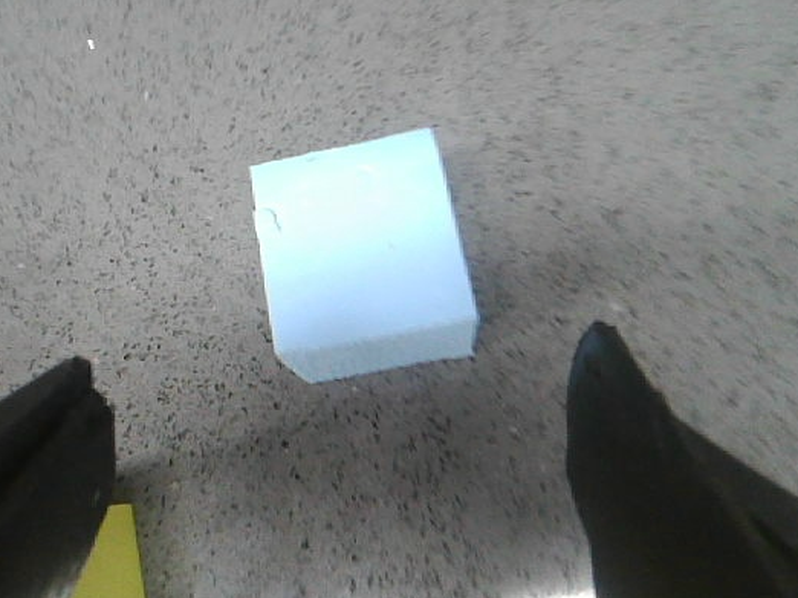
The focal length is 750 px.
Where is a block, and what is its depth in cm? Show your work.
Pixel: (367, 288)
Edge pixels: (264, 282), (458, 239)
Apparent span = sqrt((458 - 264)**2 + (282 - 239)**2) = 199 px
Physical span ~ 5.7 cm
Distance = focal length * physical span / apparent span = 750 * 5.7 / 199 = 21.5 cm
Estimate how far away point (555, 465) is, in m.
0.248
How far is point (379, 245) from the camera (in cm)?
21.6
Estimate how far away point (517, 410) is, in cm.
25.5
